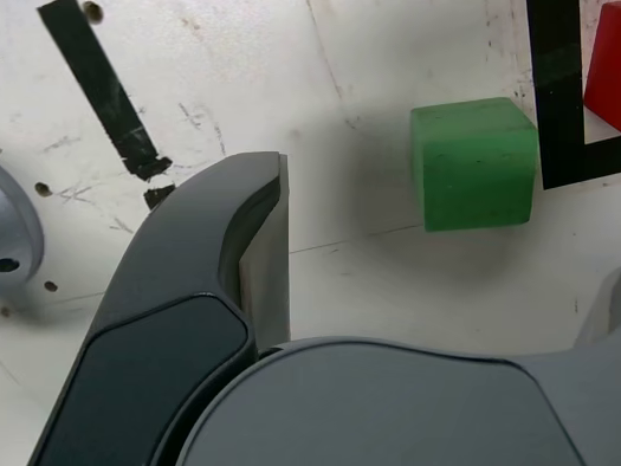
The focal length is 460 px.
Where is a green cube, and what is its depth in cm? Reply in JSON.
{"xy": [476, 147], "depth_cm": 16.6}
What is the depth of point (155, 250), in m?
0.086
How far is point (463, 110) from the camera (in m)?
0.188
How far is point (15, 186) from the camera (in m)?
0.248
